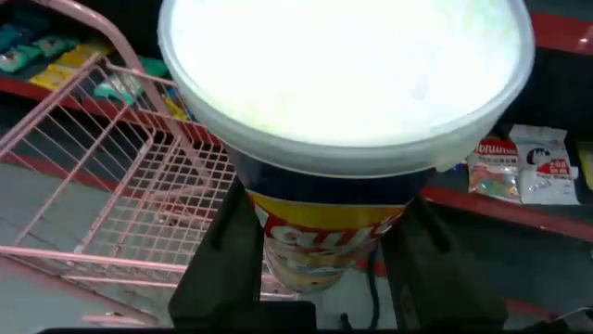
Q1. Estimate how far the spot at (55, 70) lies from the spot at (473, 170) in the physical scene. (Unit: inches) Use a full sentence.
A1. The spot at (473, 170) and the spot at (55, 70) sit about 48.9 in from each other.

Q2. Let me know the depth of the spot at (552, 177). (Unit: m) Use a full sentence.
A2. The spot at (552, 177) has a depth from the camera of 0.750 m.

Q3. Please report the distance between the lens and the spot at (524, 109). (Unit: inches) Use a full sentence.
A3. The spot at (524, 109) is at a depth of 33.7 in.

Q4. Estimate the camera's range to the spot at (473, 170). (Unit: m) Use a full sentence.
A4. Along the camera's viewing axis, the spot at (473, 170) is 0.762 m out.

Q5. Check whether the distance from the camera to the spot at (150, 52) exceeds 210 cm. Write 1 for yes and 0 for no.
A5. 0

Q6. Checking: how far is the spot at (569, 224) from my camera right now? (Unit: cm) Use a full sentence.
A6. The spot at (569, 224) sits 73.1 cm from the camera.

